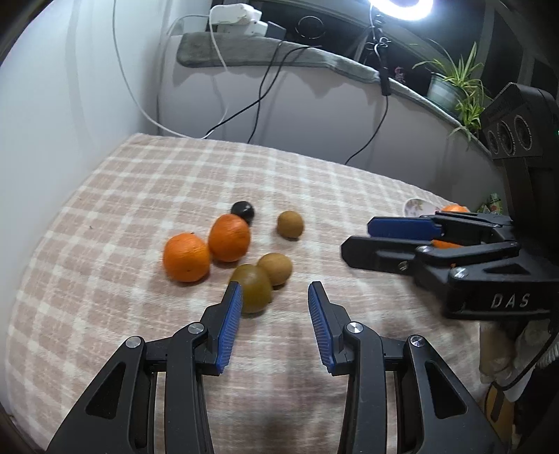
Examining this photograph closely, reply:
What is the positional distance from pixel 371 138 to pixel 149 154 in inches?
19.00

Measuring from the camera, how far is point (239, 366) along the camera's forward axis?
0.119 meters

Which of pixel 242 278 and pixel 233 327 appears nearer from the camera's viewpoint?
pixel 233 327

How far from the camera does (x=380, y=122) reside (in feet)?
1.400

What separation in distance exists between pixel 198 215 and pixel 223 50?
0.356 meters

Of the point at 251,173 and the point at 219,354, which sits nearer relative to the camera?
the point at 219,354

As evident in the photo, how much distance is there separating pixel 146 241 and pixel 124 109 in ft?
0.931

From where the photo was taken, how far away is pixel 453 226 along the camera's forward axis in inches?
4.50

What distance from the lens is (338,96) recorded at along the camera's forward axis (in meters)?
0.390

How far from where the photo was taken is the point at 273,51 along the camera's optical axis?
1.024ft

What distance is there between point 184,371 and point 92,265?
153 millimetres

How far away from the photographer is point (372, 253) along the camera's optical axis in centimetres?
10.6

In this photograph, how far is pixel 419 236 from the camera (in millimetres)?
124

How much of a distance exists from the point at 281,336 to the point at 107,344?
129 millimetres

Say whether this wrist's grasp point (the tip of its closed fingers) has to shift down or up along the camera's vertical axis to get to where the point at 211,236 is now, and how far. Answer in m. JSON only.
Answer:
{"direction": "up", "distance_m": 0.031}

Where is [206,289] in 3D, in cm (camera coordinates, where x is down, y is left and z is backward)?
(4.4, 5.2, -15.3)

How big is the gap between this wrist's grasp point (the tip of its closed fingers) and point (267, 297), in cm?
1.7

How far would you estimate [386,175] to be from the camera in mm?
539

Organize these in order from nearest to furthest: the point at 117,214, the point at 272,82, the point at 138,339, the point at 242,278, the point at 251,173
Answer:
the point at 138,339 < the point at 242,278 < the point at 117,214 < the point at 251,173 < the point at 272,82

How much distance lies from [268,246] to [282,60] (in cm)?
37.6

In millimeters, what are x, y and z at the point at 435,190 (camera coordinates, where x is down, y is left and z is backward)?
(-138, -544, -569)

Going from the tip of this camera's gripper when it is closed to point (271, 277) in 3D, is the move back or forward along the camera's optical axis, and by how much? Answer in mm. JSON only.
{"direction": "forward", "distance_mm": 28}

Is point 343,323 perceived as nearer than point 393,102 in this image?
Yes

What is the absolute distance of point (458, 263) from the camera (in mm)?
68

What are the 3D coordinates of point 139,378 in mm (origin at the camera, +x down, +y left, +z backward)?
(49, 45, -48)

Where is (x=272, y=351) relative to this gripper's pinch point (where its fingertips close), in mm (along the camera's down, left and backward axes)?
(49, 1, -1)

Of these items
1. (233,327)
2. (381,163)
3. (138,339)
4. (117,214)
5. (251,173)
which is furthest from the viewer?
(381,163)
